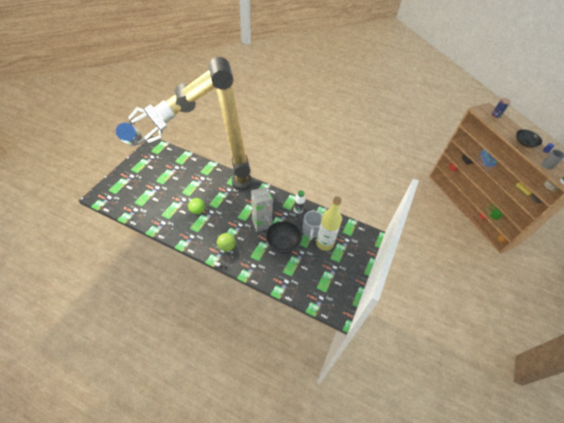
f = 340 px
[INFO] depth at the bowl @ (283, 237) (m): 1.50
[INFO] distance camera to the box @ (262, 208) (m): 1.39
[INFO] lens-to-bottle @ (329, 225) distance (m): 1.33
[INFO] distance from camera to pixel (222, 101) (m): 1.26
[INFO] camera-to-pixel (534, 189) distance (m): 2.16
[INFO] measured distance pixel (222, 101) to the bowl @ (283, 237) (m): 0.61
